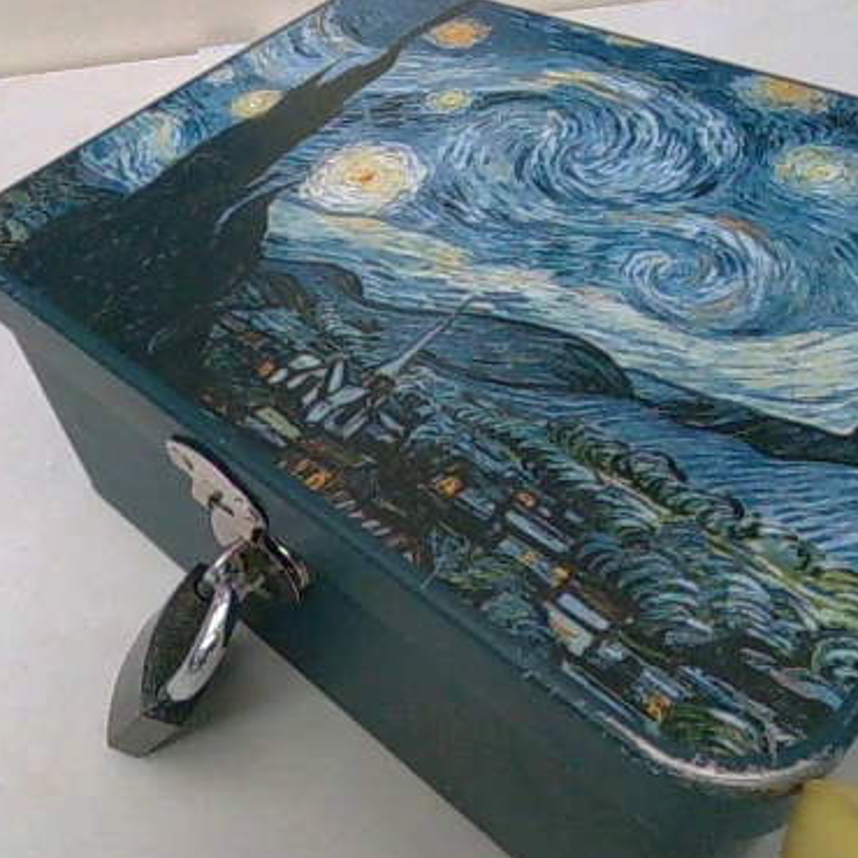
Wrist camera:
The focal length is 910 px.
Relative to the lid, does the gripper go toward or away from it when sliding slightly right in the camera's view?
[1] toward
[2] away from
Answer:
1
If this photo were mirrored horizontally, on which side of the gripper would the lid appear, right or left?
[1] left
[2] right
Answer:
1
